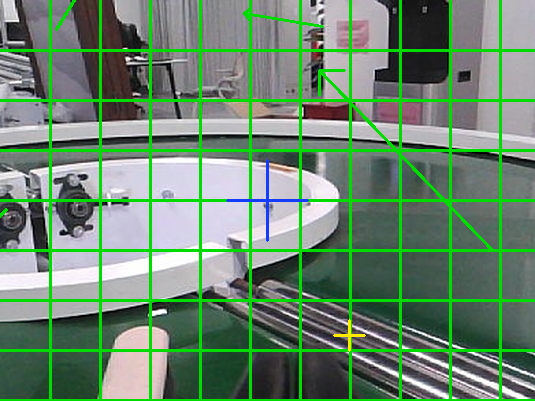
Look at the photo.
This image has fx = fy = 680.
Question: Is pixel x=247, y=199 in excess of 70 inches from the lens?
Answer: No.

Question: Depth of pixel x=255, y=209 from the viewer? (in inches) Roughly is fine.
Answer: About 43 inches.

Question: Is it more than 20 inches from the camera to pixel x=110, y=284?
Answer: Yes.

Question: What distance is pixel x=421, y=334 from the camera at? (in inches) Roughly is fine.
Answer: About 23 inches.

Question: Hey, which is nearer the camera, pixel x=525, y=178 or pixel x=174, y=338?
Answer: Pixel x=174, y=338.

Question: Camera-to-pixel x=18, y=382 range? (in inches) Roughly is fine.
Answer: About 20 inches.

